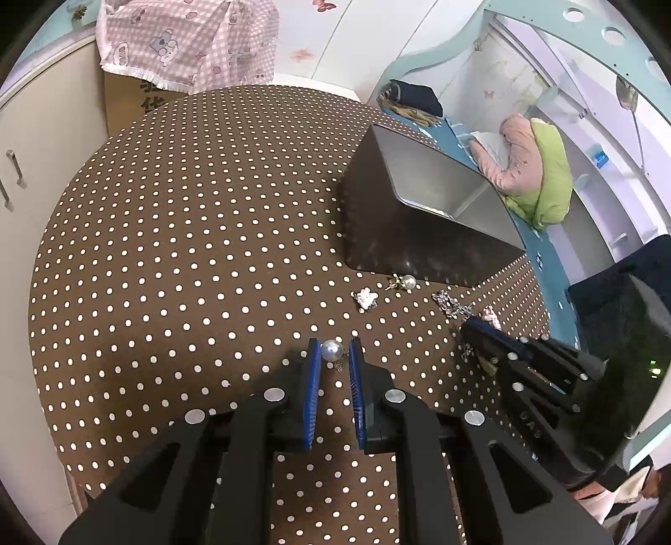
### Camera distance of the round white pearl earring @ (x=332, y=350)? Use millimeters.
~131 millimeters

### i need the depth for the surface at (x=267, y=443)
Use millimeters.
~61 millimeters

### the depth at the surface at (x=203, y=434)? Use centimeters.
~6.0 centimeters

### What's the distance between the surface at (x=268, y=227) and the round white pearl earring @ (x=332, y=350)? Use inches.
~3.8 inches

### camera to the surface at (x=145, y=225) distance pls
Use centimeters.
~13.8 centimeters

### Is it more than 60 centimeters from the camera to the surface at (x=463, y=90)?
yes

